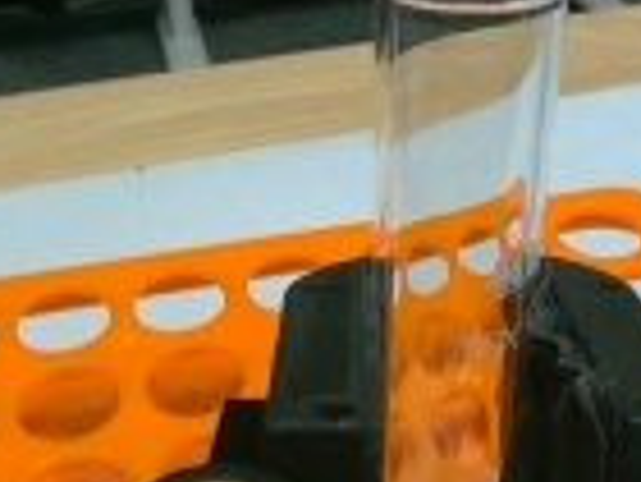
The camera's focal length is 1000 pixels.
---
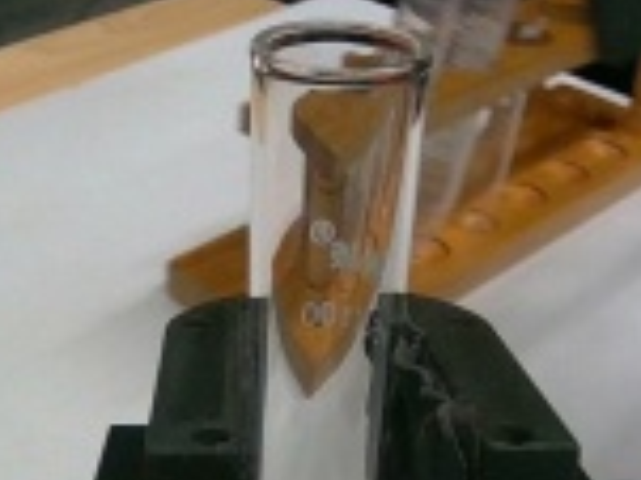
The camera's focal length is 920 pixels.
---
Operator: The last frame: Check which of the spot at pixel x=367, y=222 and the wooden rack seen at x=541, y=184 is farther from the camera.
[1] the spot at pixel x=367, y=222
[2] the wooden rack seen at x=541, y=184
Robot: 2
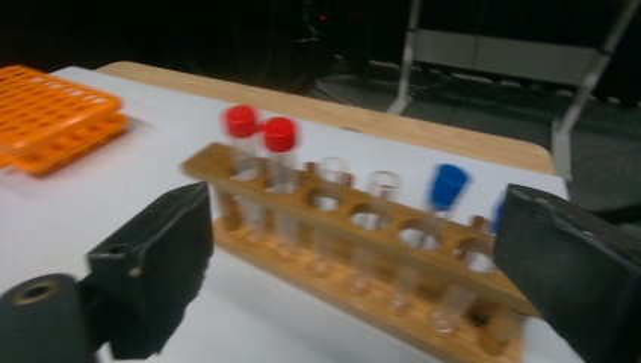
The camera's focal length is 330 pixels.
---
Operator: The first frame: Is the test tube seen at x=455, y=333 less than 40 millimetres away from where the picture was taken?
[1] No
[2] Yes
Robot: 1
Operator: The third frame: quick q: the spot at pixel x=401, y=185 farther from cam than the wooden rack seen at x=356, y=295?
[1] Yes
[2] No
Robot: 1
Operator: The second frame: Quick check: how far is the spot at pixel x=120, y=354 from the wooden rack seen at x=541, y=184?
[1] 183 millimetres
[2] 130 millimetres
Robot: 1
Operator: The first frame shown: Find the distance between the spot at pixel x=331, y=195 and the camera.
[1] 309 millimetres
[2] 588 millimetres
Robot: 1
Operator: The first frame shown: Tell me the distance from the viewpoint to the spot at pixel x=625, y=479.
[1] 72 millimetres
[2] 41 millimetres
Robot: 1
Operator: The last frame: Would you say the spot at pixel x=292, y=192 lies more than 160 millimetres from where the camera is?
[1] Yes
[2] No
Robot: 1
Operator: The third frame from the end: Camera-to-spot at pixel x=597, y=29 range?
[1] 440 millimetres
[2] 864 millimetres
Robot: 1
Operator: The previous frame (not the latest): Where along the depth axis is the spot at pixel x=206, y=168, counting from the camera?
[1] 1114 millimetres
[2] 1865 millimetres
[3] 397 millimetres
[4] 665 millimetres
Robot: 3
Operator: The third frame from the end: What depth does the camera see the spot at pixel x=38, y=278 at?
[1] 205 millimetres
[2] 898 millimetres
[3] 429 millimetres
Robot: 1
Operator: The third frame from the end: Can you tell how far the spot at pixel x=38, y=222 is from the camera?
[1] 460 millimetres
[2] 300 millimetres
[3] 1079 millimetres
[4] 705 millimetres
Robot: 2
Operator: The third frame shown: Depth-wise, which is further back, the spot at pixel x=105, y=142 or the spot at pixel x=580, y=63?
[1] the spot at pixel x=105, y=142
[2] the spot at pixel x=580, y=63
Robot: 2
